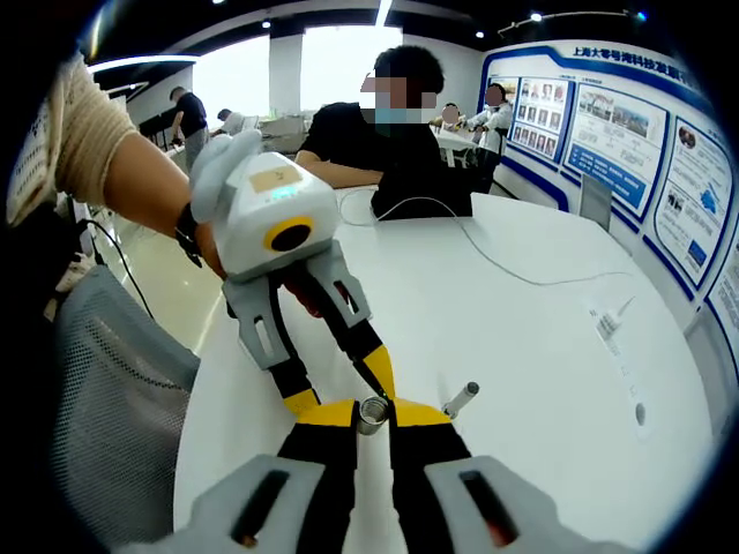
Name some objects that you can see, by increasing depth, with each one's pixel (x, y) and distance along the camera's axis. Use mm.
black wristwatch: [186, 225]; 163 mm
black bag: [437, 191]; 460 mm

